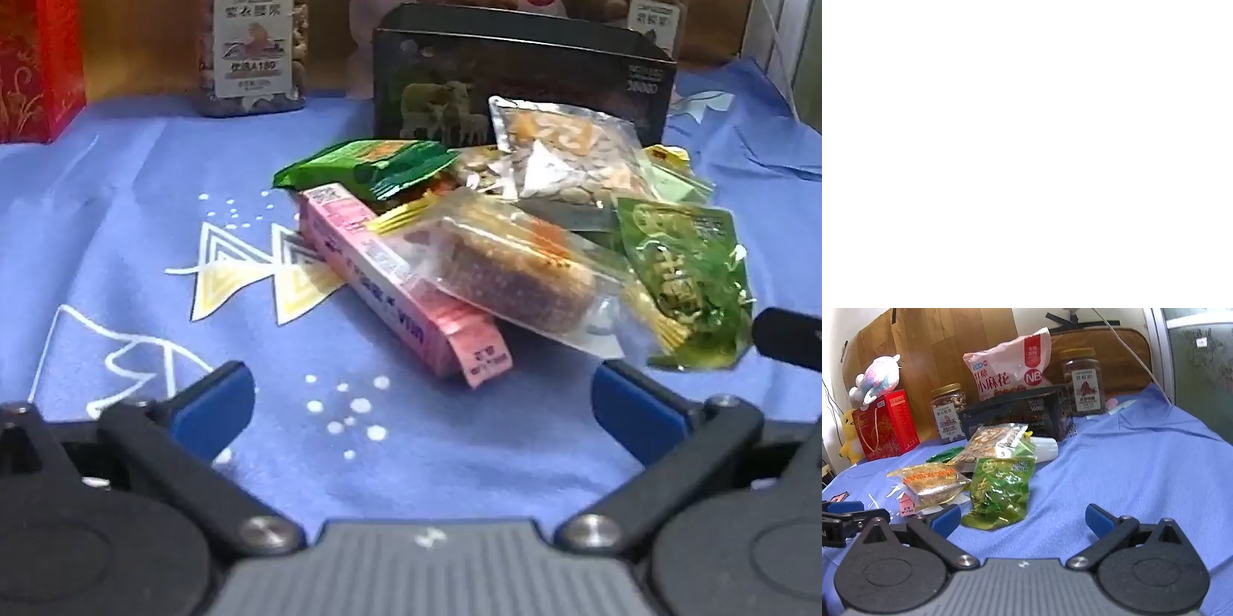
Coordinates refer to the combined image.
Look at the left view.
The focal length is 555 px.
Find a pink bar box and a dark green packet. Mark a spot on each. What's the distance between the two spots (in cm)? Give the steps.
Pink bar box: pixel (402, 285), depth ≈ 21.0 cm
Dark green packet: pixel (368, 166), depth ≈ 27.7 cm
Offset across the image ≈ 5.8 cm
Depth offset = 27.7 − 21.0 = 6.7 cm
Distance = √(offset across the image² + depth offset²) = √(5.8² + 6.7²) = 8.9 cm
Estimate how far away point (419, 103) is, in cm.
36.5
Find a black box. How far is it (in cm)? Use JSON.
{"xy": [521, 77], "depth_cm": 34.9}
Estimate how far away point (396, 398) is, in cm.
19.1
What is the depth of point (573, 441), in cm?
17.9
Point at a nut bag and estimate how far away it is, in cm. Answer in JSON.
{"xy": [566, 156], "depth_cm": 28.3}
